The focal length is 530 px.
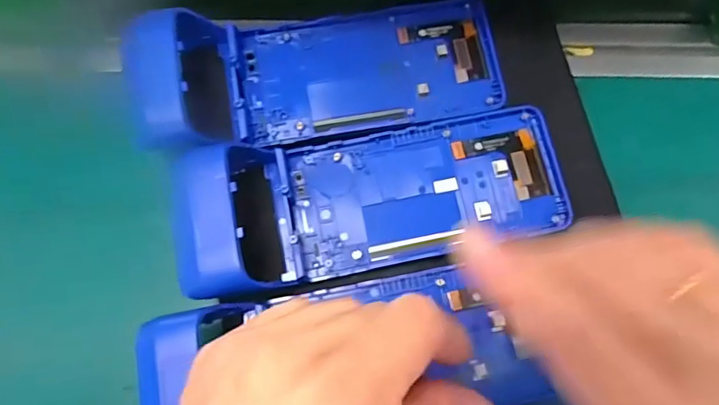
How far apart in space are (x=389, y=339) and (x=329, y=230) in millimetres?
177

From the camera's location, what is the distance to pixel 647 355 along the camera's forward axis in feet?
0.438

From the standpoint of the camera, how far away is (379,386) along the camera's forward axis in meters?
0.132

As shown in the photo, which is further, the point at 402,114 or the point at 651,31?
the point at 651,31

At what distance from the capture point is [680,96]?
634 millimetres

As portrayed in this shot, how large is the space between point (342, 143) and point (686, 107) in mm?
513

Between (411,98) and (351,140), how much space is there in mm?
47

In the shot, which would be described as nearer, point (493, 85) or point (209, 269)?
point (209, 269)

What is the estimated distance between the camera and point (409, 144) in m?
0.325

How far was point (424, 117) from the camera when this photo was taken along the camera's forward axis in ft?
1.077

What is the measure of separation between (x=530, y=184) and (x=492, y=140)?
3.5 cm

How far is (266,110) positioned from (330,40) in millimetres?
62

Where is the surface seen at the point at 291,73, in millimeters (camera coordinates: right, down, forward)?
(-43, -82, 337)

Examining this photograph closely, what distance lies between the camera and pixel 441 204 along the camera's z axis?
0.320 metres

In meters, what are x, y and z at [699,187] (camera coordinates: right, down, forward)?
(0.428, -0.019, 0.660)

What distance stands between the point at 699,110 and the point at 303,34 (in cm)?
51.7

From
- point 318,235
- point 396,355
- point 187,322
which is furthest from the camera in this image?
point 318,235

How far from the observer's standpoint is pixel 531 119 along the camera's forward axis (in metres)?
0.329

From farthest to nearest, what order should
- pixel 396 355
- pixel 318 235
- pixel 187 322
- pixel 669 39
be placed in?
pixel 669 39
pixel 318 235
pixel 187 322
pixel 396 355

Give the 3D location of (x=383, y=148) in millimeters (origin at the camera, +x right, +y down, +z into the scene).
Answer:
(15, -33, 324)

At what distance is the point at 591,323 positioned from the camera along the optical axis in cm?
13.9

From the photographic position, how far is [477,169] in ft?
1.064
